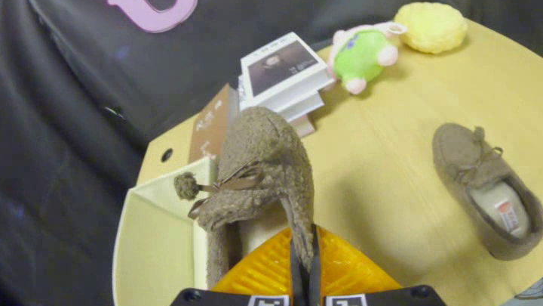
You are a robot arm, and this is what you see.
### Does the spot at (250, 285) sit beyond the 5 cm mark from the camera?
yes

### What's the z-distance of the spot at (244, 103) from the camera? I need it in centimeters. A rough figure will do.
It's roughly 54 cm from the lens.

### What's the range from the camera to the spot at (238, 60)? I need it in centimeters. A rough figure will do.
It's roughly 82 cm from the lens.

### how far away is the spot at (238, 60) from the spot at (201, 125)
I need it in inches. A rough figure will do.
Straight line: 14 in.

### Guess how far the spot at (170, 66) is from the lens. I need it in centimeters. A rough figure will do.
It's 82 cm away.

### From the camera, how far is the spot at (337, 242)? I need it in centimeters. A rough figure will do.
12 cm, roughly.

